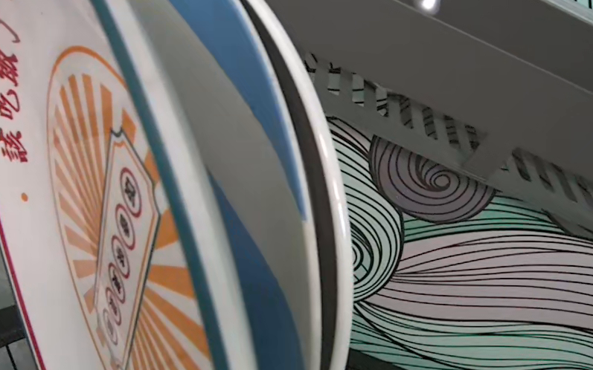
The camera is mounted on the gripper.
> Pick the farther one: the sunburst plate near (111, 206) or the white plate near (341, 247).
the sunburst plate
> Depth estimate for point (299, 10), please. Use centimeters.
about 21.2 centimeters
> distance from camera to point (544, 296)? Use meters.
about 0.542 meters
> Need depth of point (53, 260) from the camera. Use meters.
about 0.196 meters
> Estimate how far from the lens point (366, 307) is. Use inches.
about 22.7 inches
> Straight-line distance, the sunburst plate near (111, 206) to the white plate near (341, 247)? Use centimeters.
about 8.3 centimeters
